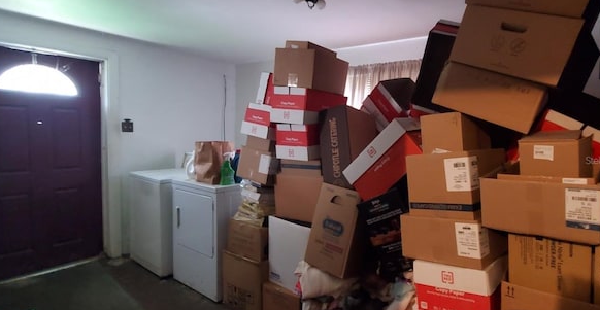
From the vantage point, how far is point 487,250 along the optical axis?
4.02 feet

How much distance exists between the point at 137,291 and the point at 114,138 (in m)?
1.53

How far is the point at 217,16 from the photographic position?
9.11 feet

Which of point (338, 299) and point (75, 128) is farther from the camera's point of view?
point (75, 128)

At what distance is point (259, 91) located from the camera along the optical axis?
8.32 feet

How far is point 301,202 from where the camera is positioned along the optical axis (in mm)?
2251

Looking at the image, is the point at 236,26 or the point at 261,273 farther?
the point at 236,26

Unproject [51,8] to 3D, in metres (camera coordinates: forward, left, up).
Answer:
(2.65, 1.91, 1.12)

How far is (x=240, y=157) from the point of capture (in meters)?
2.59

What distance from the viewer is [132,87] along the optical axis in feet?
11.8

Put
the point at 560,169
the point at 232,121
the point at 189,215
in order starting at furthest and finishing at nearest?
the point at 232,121, the point at 189,215, the point at 560,169

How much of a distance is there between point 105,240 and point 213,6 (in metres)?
2.60

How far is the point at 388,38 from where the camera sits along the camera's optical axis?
3.41 m

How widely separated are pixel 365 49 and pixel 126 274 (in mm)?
3285

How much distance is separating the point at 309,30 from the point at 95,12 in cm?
175

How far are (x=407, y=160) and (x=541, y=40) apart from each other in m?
0.61

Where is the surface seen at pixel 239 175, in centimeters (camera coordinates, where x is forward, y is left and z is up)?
(258, 45, -16)

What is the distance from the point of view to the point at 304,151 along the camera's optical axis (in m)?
2.17

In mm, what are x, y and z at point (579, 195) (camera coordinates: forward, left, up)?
(1026, -837, -121)

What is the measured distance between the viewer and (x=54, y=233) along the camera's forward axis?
127 inches

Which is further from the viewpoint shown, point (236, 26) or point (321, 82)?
point (236, 26)

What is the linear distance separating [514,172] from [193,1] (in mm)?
2254

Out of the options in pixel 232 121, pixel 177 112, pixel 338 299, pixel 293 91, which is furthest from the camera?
pixel 232 121
